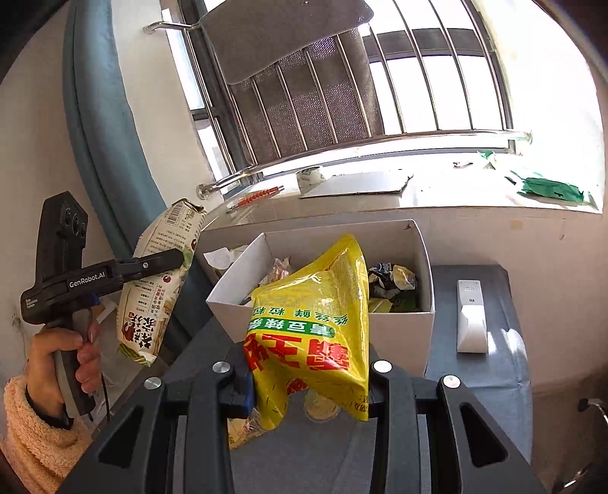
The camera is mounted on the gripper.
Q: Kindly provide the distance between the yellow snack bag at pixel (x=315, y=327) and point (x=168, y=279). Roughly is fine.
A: 16 centimetres.
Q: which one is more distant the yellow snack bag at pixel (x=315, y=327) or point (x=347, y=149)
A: Point (x=347, y=149).
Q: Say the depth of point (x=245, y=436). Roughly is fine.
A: 22 centimetres.
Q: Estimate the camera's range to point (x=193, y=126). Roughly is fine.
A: 78 centimetres.
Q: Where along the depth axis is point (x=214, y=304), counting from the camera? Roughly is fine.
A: 30 centimetres.
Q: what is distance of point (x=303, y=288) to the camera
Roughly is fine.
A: 11 centimetres.
